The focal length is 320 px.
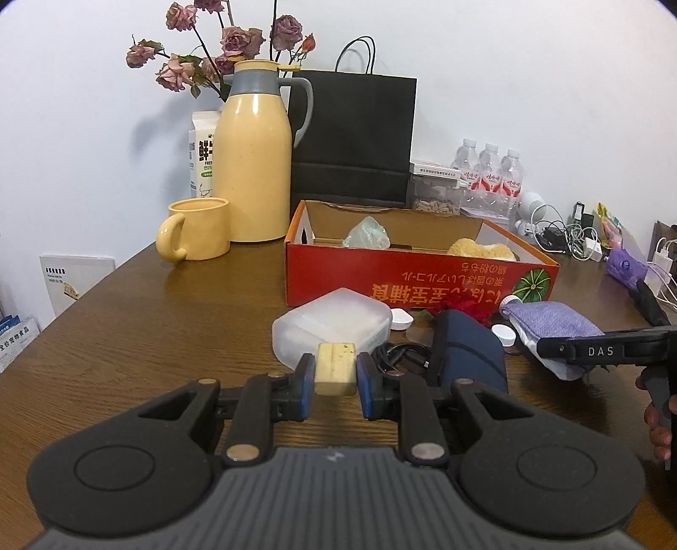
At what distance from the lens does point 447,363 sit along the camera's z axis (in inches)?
7.73

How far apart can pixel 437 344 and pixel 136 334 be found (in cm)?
27.5

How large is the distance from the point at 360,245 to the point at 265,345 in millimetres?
214

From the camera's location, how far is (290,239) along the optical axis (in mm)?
311

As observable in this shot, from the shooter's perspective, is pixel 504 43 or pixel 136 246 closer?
pixel 504 43

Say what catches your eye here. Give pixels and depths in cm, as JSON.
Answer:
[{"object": "frosted plastic box", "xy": [334, 325], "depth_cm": 23.5}, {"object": "small pale yellow block", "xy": [336, 374], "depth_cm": 13.0}]

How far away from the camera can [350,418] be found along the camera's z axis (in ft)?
0.667

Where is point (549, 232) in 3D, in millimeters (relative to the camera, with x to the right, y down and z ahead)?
(576, -136, 708)

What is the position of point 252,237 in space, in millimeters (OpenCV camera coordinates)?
(-139, -75, 507)

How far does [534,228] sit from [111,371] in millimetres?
906

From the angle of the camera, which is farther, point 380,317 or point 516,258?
point 516,258

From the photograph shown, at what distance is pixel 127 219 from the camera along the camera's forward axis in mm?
761

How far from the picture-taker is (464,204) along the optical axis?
69.2 cm

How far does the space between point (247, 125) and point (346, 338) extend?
0.386 meters

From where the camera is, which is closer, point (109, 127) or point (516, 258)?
point (516, 258)

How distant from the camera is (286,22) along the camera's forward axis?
1.389 feet

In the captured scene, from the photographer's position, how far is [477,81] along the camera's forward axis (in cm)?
61.1

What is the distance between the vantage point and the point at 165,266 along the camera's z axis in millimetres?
412
